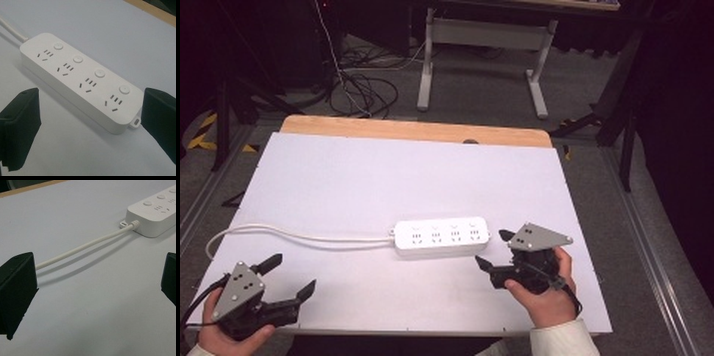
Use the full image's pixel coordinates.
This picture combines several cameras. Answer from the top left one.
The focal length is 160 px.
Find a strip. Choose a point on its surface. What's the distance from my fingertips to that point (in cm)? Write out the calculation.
Where the fingertips would meet: at (85, 97), depth ≈ 11.2 cm
Strip: at (83, 78), depth ≈ 22.6 cm
Ahead = object depth - fingertip depth = 22.6 - 11.2 = 11.4 cm
Right of the fingertips ≈ 0.5 cm
Down from the fingertips ≈ -1.9 cm
Distance = √(ahead² + right² + down²) = √(11.4² + 0.5² + (-1.9)²) = 11.6 cm
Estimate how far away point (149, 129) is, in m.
0.093
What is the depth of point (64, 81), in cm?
22.1
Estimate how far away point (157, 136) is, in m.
0.087
